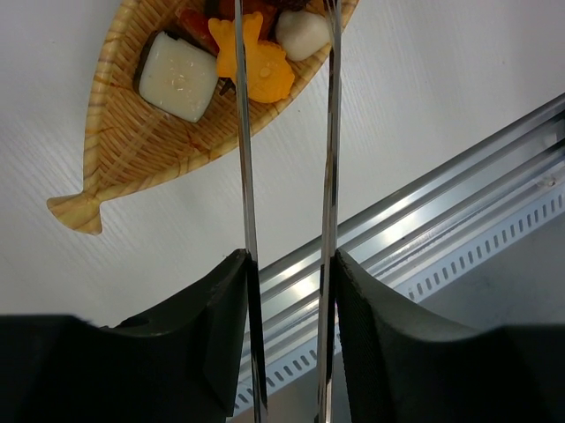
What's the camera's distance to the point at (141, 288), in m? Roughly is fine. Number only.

0.28

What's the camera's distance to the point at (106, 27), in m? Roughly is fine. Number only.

0.21

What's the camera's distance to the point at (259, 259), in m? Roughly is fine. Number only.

0.30

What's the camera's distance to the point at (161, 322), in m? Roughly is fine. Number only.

0.07

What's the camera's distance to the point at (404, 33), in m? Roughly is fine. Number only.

0.26

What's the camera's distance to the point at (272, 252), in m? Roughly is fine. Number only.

0.30

